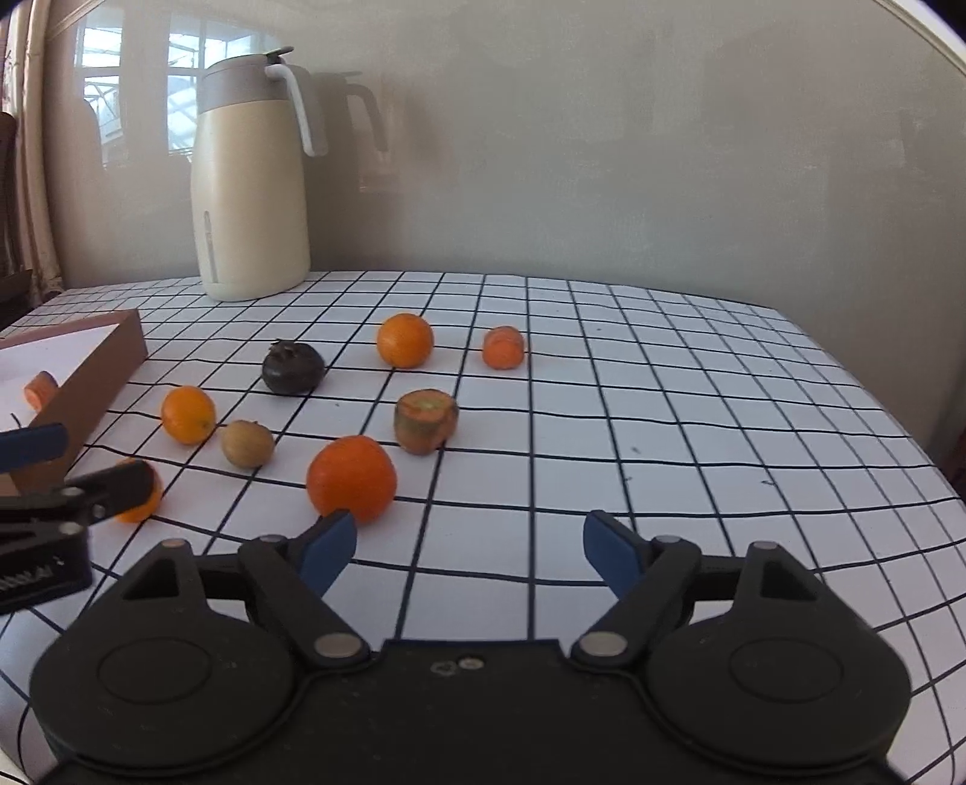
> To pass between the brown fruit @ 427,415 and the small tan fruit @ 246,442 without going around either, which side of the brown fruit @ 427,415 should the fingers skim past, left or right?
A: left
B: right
A
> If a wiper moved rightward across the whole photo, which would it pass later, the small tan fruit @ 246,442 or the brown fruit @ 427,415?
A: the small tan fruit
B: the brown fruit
B
